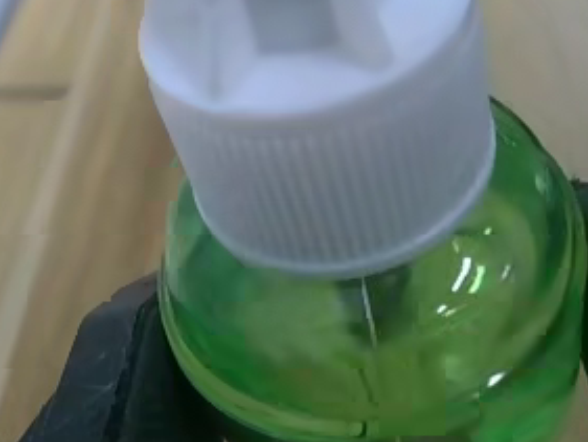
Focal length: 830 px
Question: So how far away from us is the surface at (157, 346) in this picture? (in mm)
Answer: Approx. 78 mm.

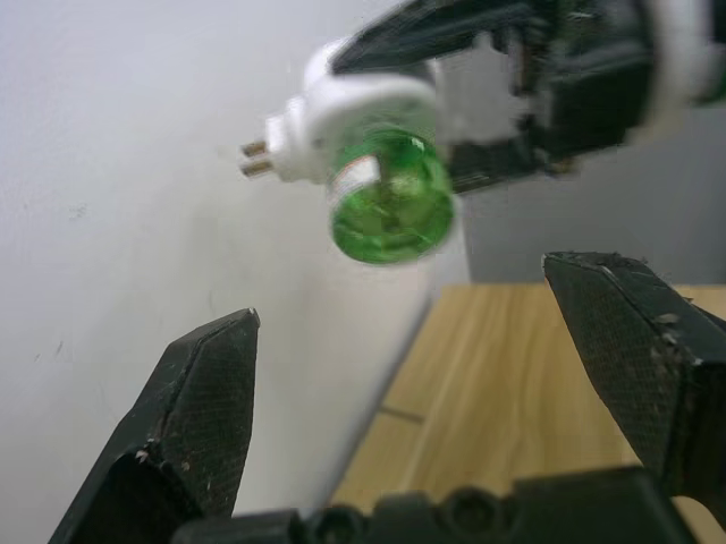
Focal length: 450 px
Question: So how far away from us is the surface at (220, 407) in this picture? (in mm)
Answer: Approx. 79 mm.

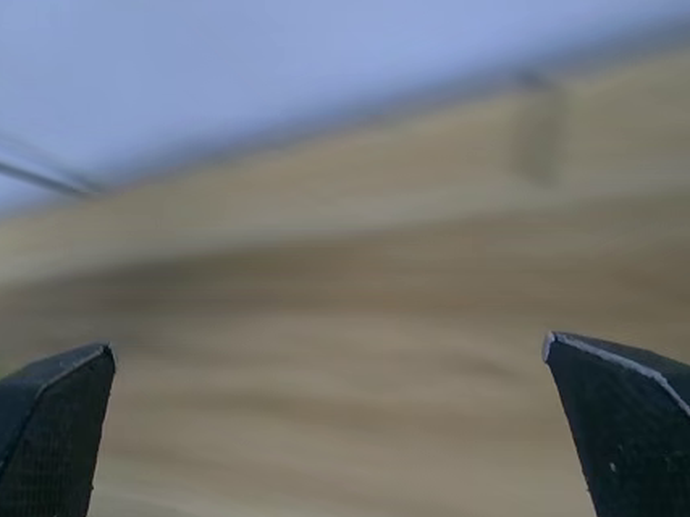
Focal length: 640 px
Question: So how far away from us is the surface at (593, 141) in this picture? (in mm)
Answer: Approx. 280 mm.

